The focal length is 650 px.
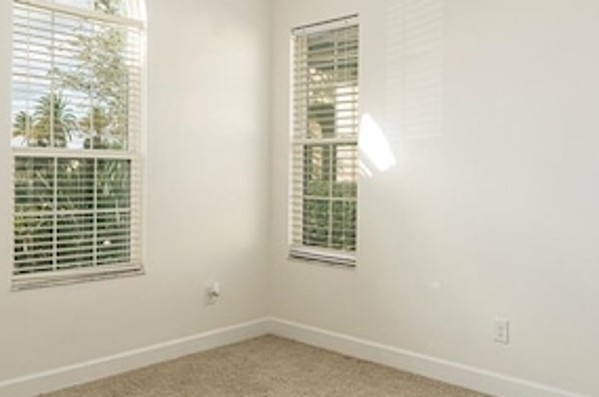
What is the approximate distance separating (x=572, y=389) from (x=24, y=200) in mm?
2897

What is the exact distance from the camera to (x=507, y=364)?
11.6ft

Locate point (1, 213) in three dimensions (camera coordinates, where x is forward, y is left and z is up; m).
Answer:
(3.14, 1.51, -0.07)

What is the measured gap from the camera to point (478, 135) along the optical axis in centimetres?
358

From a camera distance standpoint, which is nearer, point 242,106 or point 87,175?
point 87,175

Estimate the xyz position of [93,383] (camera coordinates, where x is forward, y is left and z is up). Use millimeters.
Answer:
(3527, 1144, -1015)

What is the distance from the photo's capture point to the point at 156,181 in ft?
12.8

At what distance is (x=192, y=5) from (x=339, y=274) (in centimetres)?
199

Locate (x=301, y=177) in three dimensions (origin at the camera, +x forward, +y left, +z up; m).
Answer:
(4.58, 0.00, 0.15)

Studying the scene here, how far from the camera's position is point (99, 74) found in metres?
3.61

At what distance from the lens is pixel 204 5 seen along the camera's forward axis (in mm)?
4138

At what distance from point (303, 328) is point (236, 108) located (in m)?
1.58

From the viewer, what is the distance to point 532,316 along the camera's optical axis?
11.3 feet

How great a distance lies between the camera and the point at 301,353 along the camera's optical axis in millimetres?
4215

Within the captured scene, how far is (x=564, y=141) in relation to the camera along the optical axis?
328cm

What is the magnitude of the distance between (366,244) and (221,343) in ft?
3.86

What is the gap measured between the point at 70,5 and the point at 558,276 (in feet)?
9.58

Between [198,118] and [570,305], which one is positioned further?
[198,118]

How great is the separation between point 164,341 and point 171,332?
0.07m

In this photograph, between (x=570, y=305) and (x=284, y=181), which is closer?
(x=570, y=305)

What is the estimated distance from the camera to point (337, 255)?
4.36 meters
